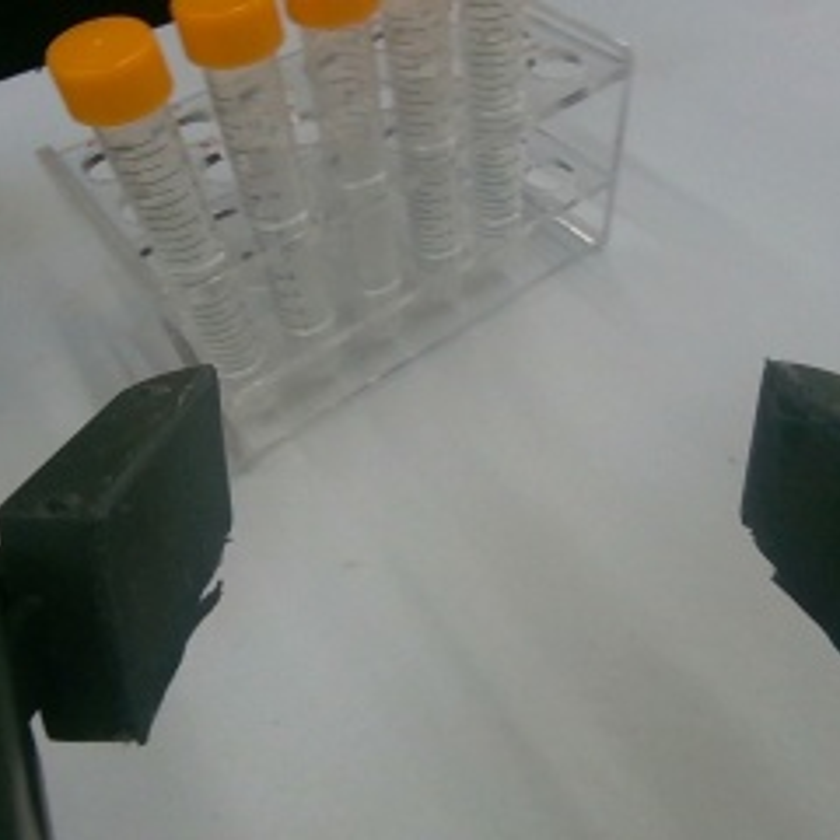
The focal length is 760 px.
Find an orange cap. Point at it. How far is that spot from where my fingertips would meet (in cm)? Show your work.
Where the fingertips would meet: pixel (493, 464), depth ≈ 11.2 cm
Orange cap: pixel (106, 61), depth ≈ 13.8 cm
Forward = object depth − fingertip depth = 13.8 − 11.2 = 2.6 cm
Right of the fingertips ≈ -6.8 cm
Down from the fingertips ≈ -7.2 cm
Straight-line distance = √(forward² + right² + down²) = √(2.6² + (-6.8)² + (-7.2)²) = 10.2 cm
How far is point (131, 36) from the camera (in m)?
0.14
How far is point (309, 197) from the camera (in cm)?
19.1
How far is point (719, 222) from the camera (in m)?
0.28
